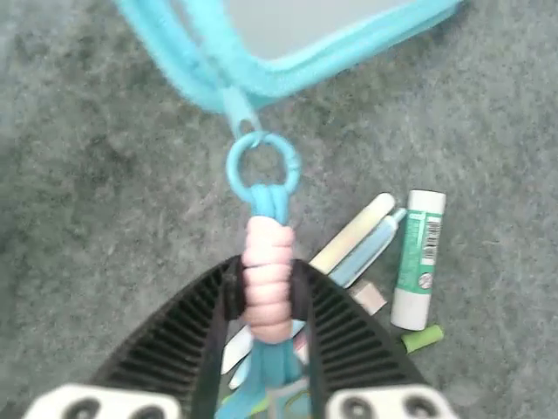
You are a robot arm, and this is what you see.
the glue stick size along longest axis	0.083 m.
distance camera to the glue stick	0.234 m.
